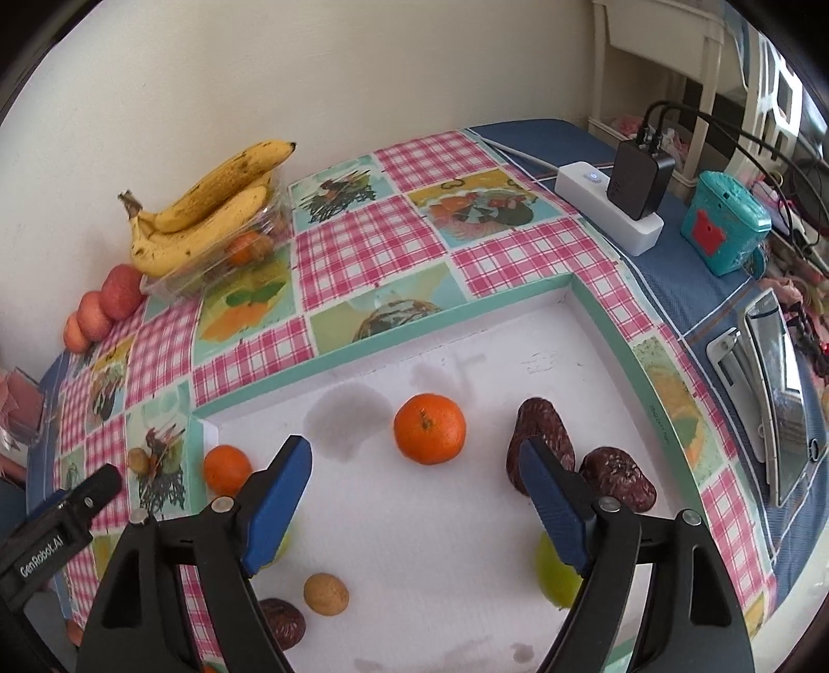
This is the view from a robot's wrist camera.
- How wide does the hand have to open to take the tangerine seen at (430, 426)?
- roughly 3.8 centimetres
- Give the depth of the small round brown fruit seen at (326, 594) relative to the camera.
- roughly 12.9 centimetres
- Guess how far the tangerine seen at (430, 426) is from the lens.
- roughly 15.6 centimetres
